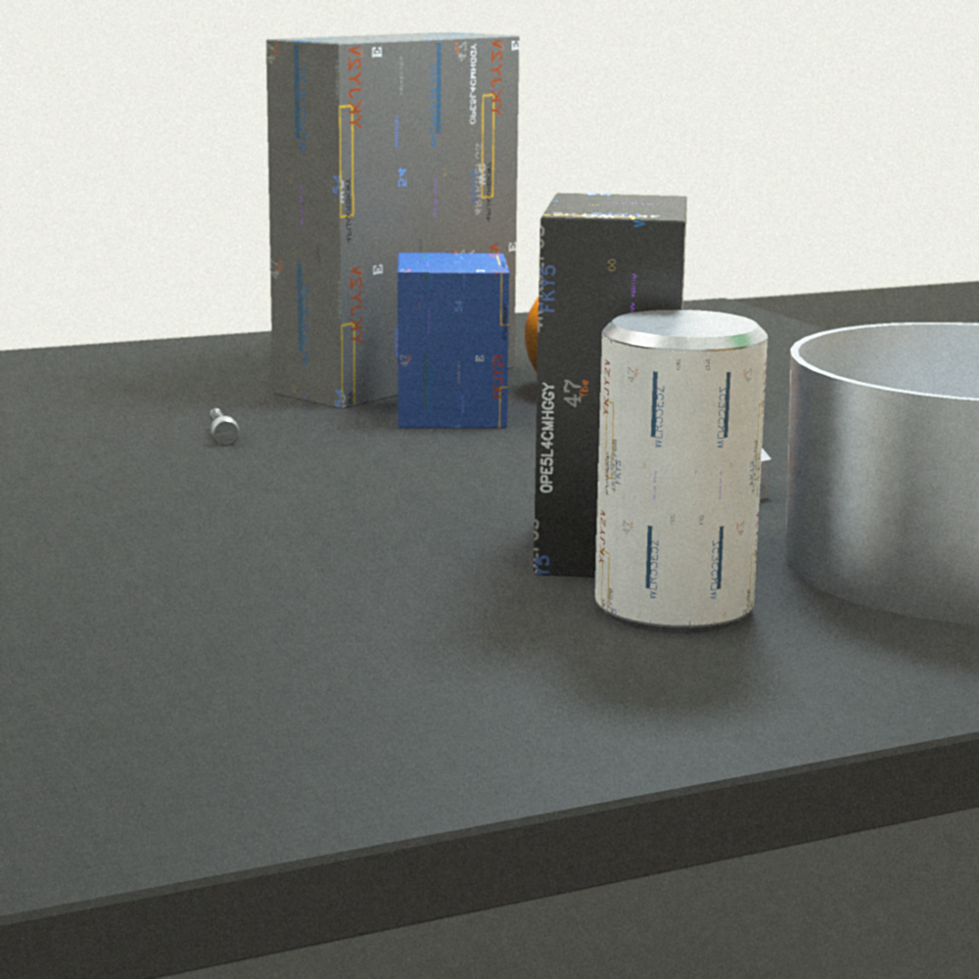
camera to the point at x=472, y=607 distance pls
Use mm. Reply in plain English.
Answer:
Its depth is about 819 millimeters.
Is the bolt seen at x=223, y=428 further away from the camera than the can seen at x=679, y=469?
Answer:
yes
What distance separates the point at x=636, y=470 from the camera, in mm? Reply in plain English.
Answer:
About 775 millimeters.
Depth reading at the point at x=575, y=563, in mm? Reply in plain English.
Answer:
It's about 858 millimeters away.
How far from the camera would you say the point at x=288, y=292 is, in mm? Reply in plain English.
Answer:
1173 millimeters.
